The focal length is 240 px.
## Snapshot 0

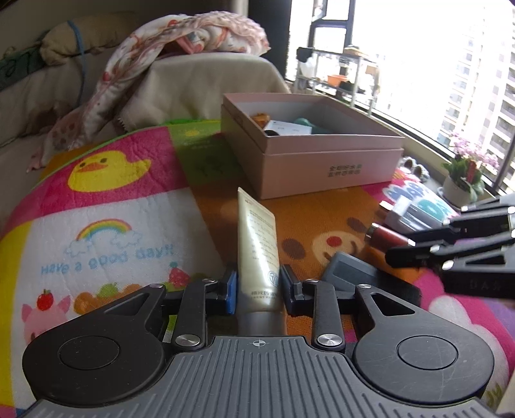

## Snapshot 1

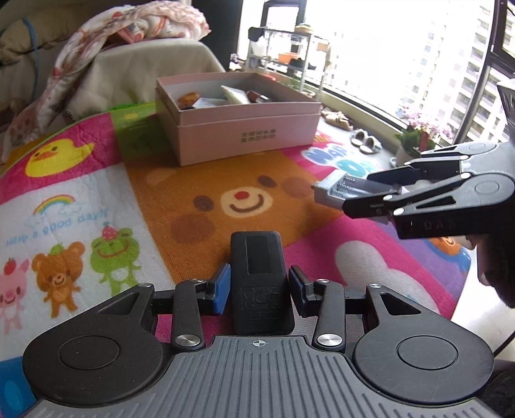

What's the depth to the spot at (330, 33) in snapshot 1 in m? 1.945 metres
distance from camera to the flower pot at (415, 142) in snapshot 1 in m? 1.353 metres
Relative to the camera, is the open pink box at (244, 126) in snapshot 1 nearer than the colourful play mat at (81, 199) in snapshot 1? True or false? false
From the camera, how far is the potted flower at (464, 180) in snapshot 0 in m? 1.148 metres
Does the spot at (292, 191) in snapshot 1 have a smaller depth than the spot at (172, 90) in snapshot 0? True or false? true
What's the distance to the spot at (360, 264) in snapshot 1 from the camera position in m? 0.193 metres
